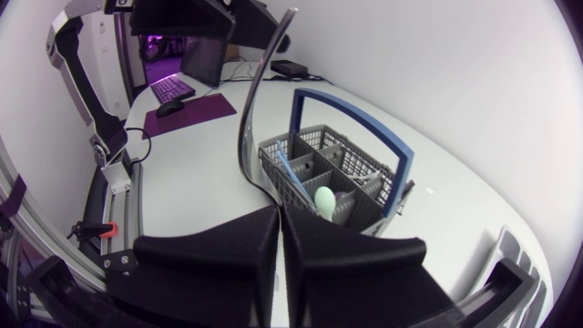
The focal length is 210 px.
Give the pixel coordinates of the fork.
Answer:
(248, 117)

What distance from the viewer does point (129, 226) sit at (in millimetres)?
278

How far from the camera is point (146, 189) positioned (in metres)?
0.403

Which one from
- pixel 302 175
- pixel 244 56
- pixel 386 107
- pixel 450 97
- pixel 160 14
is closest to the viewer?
pixel 160 14

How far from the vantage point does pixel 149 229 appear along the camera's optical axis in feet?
1.055

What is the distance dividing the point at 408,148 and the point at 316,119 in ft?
1.656

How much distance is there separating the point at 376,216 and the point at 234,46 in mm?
2337

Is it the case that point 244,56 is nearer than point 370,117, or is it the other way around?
point 370,117

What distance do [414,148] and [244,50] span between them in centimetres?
197.0

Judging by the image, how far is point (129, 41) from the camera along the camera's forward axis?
287.8 centimetres

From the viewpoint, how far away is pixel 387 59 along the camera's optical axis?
0.687 m

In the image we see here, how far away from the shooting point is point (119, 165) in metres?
0.331

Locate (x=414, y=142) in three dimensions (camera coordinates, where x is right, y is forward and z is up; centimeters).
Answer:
(43.9, 59.1, 3.7)

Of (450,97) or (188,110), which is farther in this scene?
(188,110)

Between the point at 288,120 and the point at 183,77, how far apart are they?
35.04 inches

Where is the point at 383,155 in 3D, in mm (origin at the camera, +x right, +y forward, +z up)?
(277, 529, -5)

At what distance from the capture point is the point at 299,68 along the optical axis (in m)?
1.069

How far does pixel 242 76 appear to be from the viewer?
1.090 meters
